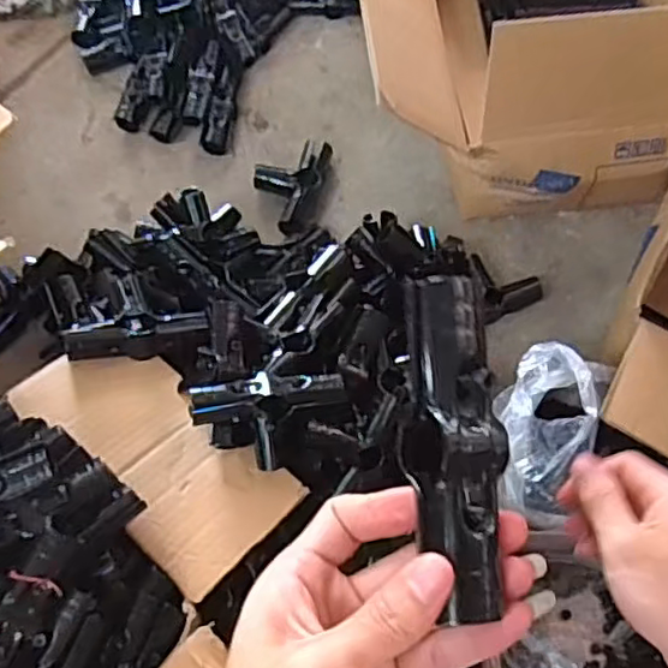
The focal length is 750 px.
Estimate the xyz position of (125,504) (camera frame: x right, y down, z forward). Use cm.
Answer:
(-16.6, 13.9, 61.7)

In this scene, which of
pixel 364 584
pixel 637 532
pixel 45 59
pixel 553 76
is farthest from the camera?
pixel 45 59

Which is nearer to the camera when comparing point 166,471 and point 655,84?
point 166,471

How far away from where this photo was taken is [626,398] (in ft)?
2.261

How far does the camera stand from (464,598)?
0.884 feet

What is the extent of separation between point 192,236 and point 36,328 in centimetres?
22.4

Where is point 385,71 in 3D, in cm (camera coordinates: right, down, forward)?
(5.8, -27.1, 82.2)

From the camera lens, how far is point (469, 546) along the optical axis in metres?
0.272

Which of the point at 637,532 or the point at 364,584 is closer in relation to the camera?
the point at 364,584

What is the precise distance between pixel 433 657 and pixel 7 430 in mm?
455

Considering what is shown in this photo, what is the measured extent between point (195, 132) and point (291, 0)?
0.892 ft

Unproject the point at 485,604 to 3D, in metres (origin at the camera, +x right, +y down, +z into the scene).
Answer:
(0.057, 0.101, 0.267)

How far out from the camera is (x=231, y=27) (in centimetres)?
108.4

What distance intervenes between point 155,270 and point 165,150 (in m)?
0.240

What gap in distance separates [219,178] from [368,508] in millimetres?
774

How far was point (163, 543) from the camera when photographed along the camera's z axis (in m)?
0.640

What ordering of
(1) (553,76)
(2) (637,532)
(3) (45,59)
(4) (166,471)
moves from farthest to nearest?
(3) (45,59)
(1) (553,76)
(4) (166,471)
(2) (637,532)

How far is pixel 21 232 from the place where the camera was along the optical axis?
3.165 feet

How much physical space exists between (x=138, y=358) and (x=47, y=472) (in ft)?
0.600

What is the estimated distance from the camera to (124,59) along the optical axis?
1.089 m

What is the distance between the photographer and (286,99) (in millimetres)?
1090

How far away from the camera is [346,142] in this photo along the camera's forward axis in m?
1.051

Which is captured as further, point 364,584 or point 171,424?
point 171,424
